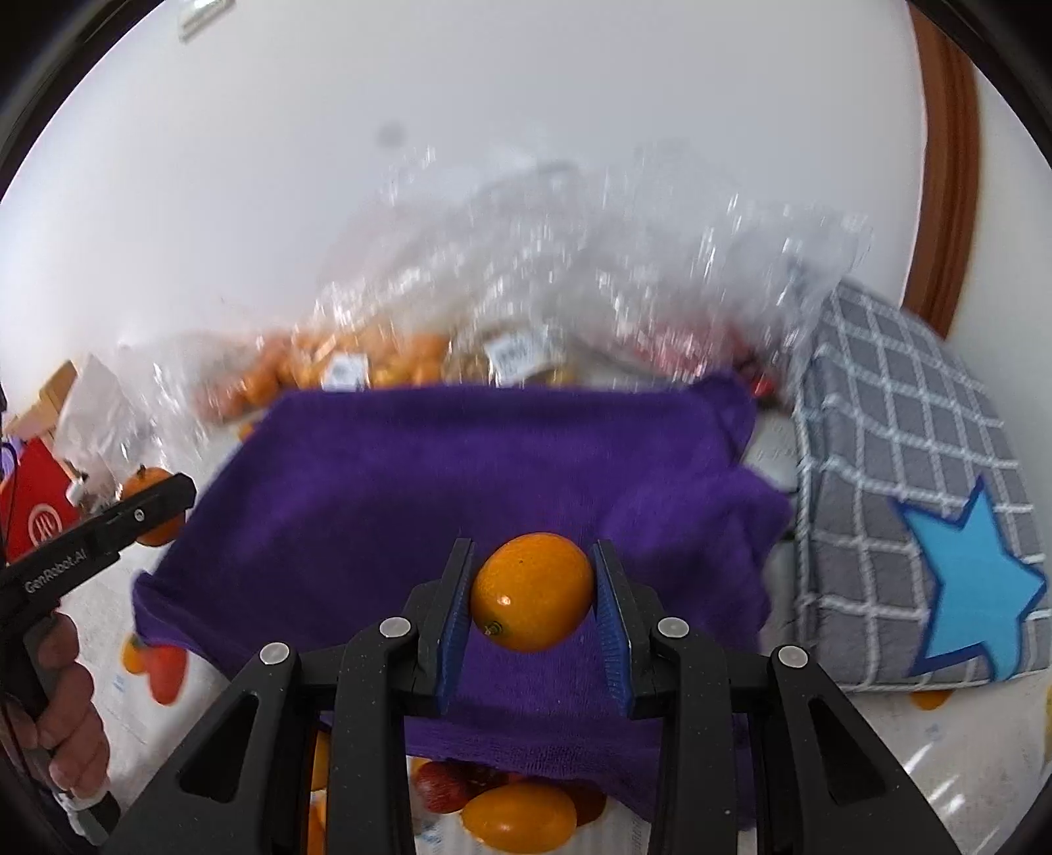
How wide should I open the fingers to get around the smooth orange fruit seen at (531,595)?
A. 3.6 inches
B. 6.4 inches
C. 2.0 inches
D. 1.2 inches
D
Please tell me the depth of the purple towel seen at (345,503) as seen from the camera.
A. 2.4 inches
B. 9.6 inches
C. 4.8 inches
B
